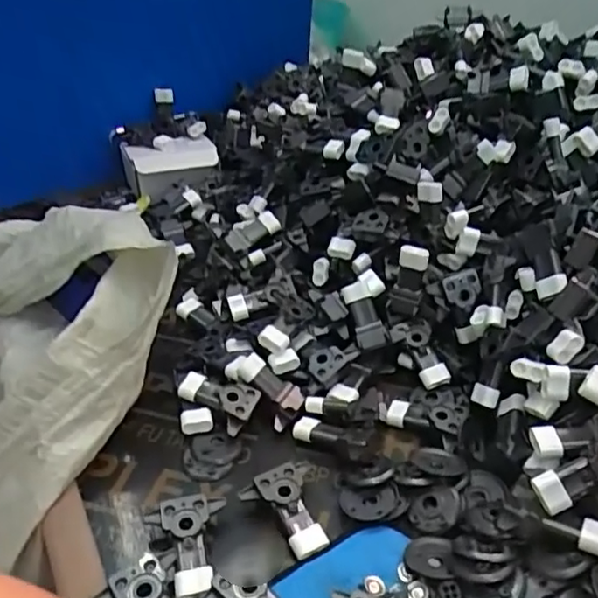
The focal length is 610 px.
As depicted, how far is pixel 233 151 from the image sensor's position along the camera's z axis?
2.825ft

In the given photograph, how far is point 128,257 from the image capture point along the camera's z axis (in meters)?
0.538

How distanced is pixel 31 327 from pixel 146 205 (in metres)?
0.256

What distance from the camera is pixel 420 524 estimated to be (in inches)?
17.56

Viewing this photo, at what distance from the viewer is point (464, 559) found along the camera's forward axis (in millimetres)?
400

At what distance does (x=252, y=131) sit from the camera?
0.825 meters

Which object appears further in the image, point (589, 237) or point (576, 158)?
point (576, 158)

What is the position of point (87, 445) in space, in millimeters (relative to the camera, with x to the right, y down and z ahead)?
(-163, 113, 470)

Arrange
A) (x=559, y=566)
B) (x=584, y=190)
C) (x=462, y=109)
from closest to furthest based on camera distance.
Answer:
(x=559, y=566) → (x=584, y=190) → (x=462, y=109)

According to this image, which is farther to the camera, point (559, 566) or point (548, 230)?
point (548, 230)

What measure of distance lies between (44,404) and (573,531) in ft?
1.261

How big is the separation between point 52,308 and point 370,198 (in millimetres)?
350

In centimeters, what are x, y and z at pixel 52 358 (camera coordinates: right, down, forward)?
(-19.6, 4.7, 48.6)

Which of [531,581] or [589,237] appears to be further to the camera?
[589,237]

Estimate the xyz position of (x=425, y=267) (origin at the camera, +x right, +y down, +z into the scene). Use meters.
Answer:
(0.118, -0.029, 0.566)

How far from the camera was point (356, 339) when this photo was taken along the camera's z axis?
569 millimetres

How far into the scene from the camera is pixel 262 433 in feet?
1.712

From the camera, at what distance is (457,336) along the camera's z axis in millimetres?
570

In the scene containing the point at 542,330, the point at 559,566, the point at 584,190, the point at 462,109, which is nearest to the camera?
the point at 559,566

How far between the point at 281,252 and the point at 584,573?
0.410 meters

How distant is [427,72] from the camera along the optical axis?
73.1 centimetres

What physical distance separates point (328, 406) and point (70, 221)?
322 mm

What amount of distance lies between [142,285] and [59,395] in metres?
0.116
